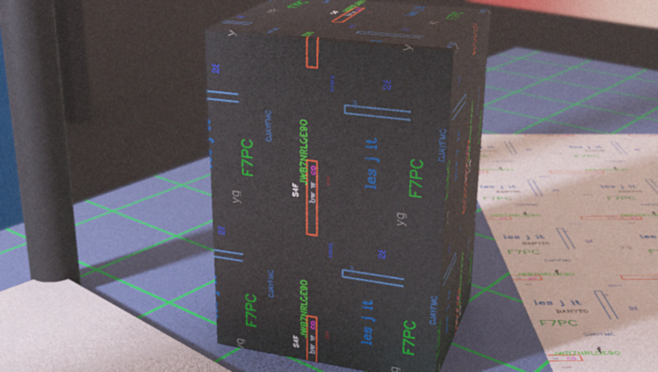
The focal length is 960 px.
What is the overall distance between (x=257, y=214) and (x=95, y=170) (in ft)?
8.408

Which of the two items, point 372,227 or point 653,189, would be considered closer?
point 372,227

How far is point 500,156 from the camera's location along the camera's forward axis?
22.29 inches

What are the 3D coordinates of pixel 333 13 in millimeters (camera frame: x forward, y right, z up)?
(346, 2, 62)

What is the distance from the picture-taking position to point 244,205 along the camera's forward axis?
0.340 m

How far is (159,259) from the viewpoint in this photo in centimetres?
43.4

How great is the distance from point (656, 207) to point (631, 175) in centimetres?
4.6

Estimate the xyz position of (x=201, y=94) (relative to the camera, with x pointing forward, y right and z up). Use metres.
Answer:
(3.572, -0.476, 0.340)

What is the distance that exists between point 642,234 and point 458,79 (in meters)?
0.197

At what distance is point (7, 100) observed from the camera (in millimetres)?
1782

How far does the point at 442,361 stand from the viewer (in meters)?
0.351

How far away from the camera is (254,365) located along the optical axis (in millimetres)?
352

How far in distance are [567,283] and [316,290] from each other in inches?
5.12

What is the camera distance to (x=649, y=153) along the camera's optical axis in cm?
57.5

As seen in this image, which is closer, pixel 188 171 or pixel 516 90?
pixel 188 171

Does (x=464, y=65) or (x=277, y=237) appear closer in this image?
(x=464, y=65)

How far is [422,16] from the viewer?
1.123ft
